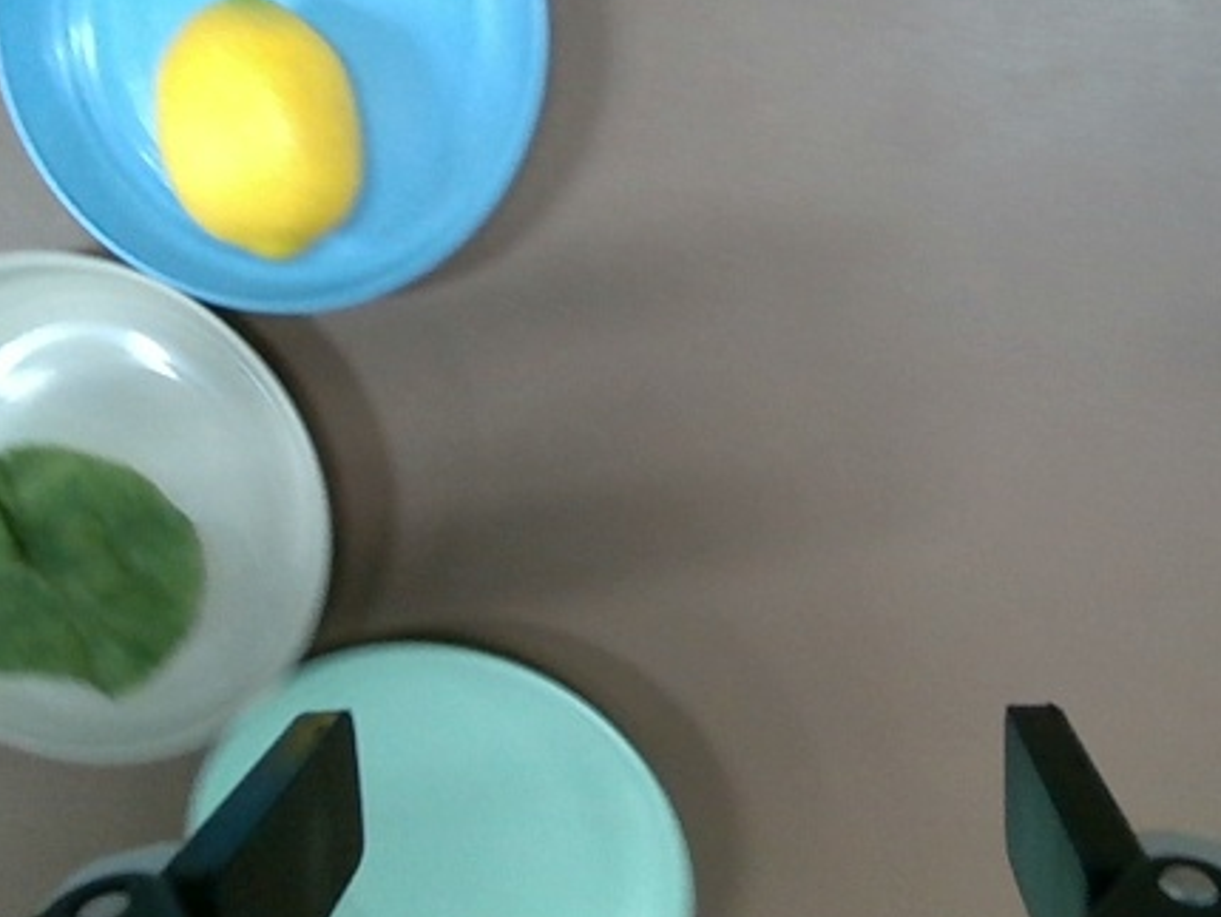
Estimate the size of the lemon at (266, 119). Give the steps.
Real size: about 6.9 cm
Edge pixels: (183, 204), (335, 51)
Size in the image = sqrt((335 - 183)^2 + (204 - 51)^2) = 216 px
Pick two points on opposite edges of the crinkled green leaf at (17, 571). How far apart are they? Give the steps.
Real size: about 9.2 cm
Edge pixels: (2, 672), (36, 447)
Size in the image = sqrt((36 - 2)^2 + (672 - 447)^2) = 228 px
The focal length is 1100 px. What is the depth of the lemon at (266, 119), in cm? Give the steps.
Distance from the camera = focal length * real size / size in the image = 1100 * 6.9 / 216 = 35.1 cm
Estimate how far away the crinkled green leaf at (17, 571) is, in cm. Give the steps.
Distance from the camera = focal length * real size / size in the image = 1100 * 9.2 / 228 = 44.4 cm
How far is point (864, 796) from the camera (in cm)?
43.8
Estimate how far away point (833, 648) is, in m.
0.428
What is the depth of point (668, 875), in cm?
42.7
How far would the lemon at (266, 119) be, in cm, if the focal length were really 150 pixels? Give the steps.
Distance from the camera = focal length * real size / size in the image = 150 * 6.9 / 216 = 4.8 cm
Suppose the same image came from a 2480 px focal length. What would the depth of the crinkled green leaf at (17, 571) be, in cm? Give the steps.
Distance from the camera = focal length * real size / size in the image = 2480 * 9.2 / 228 = 100.1 cm
